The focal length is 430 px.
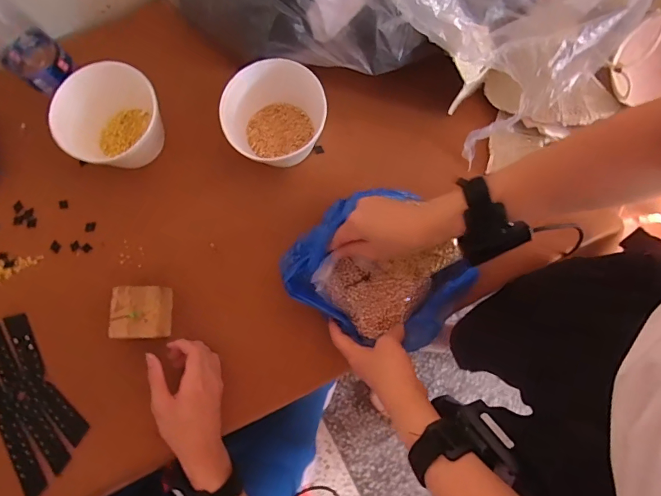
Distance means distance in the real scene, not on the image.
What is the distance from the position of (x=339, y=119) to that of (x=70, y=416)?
0.513m

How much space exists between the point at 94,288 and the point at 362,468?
0.862 metres

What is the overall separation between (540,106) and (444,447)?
13.81 inches

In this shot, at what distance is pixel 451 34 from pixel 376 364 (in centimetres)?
33.0

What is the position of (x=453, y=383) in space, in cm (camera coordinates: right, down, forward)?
(32.6, 36.0, 114.6)

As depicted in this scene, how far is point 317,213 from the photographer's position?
607 millimetres

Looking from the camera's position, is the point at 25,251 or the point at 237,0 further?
the point at 25,251

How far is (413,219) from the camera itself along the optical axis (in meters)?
0.434

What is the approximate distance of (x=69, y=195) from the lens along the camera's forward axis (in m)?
0.579

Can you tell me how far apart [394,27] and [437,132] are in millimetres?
158

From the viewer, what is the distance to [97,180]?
0.580 m

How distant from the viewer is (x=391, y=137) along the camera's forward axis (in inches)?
23.94

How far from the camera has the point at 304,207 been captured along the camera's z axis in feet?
1.969

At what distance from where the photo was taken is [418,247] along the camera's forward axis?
0.432 meters

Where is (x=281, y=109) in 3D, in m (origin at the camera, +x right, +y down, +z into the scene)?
(-0.067, -0.189, 0.588)

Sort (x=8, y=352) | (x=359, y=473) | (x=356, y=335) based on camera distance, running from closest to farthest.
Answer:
(x=356, y=335)
(x=8, y=352)
(x=359, y=473)

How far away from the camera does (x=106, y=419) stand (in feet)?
1.756

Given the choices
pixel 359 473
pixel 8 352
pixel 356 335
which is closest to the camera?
pixel 356 335

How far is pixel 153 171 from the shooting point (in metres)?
0.589

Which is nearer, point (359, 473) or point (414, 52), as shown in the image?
point (414, 52)

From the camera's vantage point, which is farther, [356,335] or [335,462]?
[335,462]

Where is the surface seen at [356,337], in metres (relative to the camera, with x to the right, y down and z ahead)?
(0.029, 0.101, 0.491)

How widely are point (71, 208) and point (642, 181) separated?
0.639 meters
